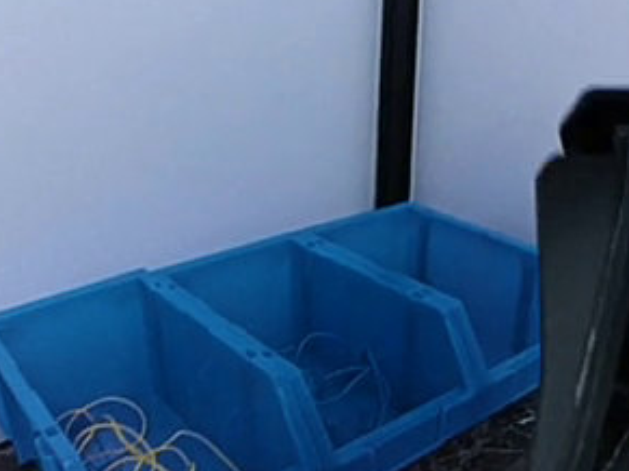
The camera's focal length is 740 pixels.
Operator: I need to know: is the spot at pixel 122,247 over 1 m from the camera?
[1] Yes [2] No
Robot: 2
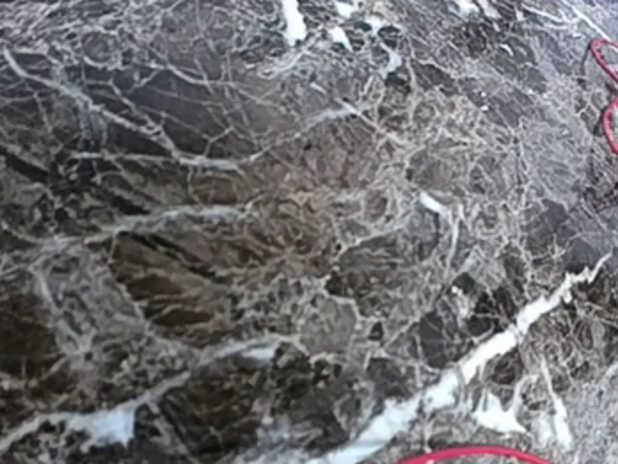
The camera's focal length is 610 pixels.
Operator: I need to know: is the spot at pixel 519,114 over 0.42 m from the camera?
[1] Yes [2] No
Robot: 2
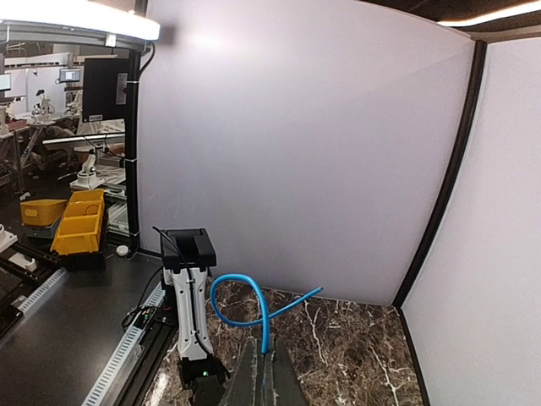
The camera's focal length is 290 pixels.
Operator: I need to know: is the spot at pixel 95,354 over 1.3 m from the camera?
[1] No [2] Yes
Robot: 1
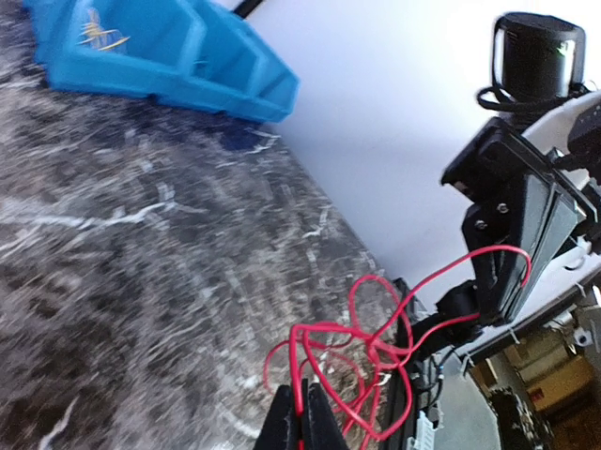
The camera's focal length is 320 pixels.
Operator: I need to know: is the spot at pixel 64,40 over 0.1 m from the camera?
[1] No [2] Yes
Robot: 2
